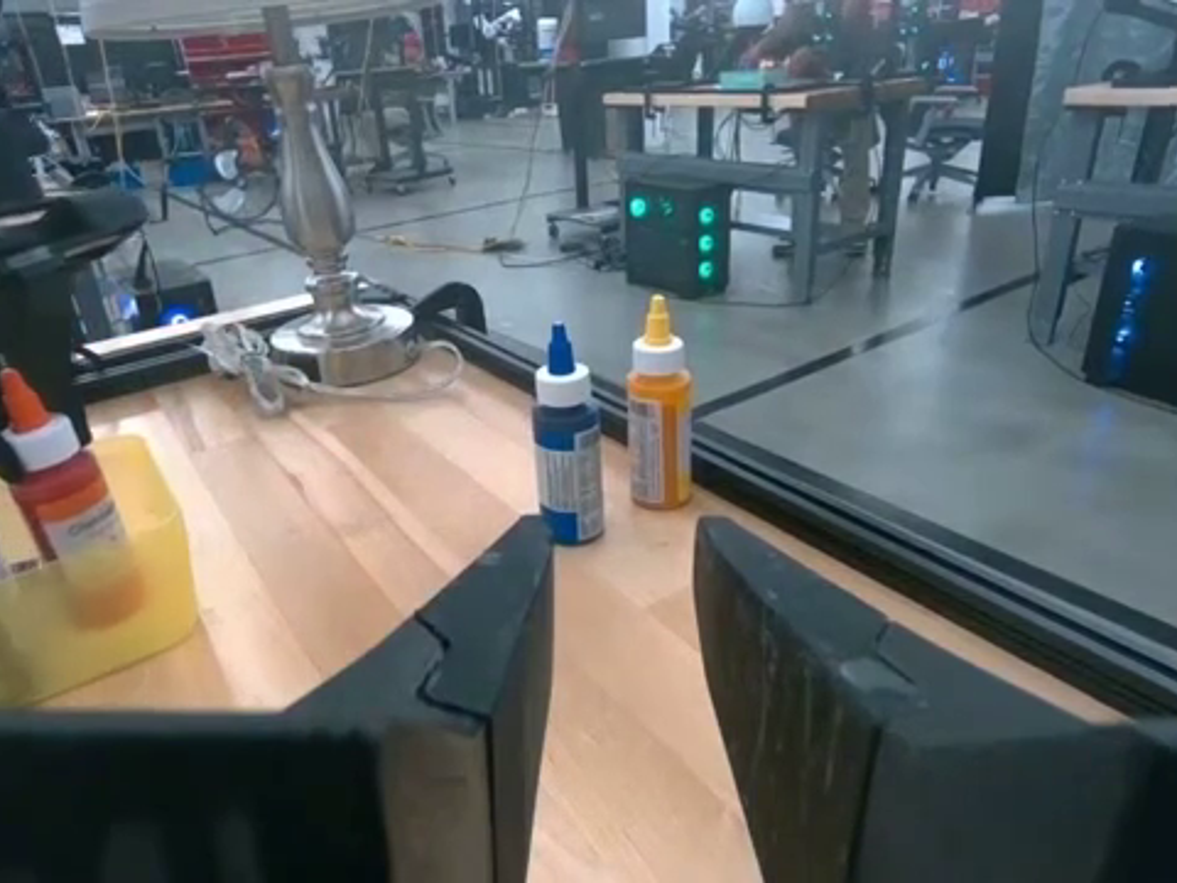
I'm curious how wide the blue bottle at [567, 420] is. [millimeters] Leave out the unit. 34
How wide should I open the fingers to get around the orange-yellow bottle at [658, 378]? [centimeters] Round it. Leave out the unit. 3
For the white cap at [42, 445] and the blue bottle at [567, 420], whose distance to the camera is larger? blue bottle
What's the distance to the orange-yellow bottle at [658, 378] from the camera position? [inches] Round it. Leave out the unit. 17
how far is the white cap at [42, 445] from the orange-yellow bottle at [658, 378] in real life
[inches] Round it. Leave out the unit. 11
